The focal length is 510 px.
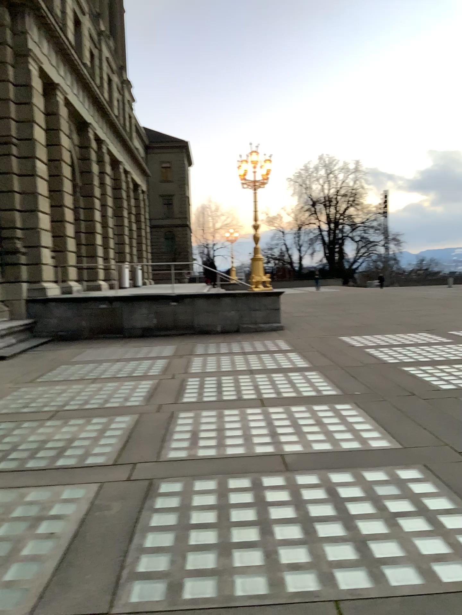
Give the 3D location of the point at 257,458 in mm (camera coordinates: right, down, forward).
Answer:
(240, 1384, 4496)

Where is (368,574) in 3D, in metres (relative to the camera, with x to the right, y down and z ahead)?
(0.74, 1.46, 2.75)

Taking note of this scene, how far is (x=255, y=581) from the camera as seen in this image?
2.71 metres

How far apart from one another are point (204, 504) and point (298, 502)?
2.17 feet

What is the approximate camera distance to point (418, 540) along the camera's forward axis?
3.07 m

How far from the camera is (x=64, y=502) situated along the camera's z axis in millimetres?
3789

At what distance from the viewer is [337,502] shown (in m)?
3.60

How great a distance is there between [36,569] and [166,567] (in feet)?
2.42

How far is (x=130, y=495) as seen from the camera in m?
3.88

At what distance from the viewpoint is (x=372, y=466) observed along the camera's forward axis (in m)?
4.21

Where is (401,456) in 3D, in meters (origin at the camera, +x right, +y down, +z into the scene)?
(1.46, 1.33, 4.38)

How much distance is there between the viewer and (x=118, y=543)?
10.4 feet

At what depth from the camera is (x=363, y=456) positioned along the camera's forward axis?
442 centimetres

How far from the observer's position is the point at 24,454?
16.1 feet
